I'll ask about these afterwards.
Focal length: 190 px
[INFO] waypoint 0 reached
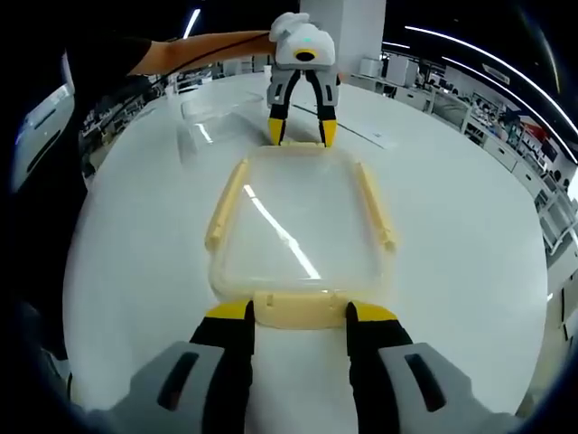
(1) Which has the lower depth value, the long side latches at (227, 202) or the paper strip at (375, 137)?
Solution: The long side latches.
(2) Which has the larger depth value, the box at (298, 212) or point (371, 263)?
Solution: The box at (298, 212).
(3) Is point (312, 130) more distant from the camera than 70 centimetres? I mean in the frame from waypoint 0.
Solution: Nope.
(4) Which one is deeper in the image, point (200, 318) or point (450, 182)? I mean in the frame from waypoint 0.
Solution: Point (450, 182).
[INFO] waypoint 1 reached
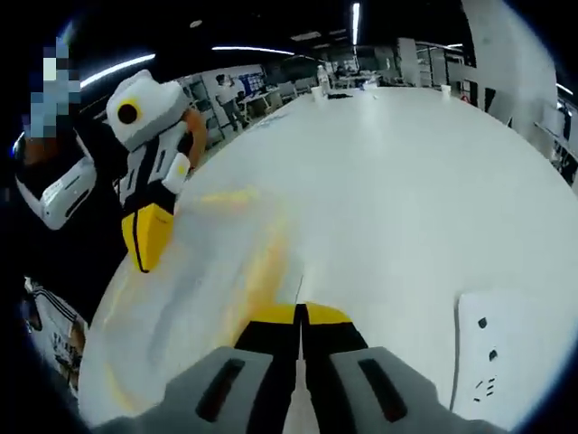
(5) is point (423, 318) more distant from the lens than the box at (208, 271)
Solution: Nope.
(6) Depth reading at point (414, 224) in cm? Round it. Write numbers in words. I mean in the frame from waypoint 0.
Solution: Eighteen centimetres.
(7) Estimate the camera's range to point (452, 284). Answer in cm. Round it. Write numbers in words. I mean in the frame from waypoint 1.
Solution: Twelve centimetres.
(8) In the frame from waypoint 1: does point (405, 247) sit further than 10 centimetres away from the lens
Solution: Yep.
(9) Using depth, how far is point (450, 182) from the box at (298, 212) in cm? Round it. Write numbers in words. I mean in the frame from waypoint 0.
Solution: Twenty-seven centimetres.
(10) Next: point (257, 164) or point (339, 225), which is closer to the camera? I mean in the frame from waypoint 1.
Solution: Point (339, 225).
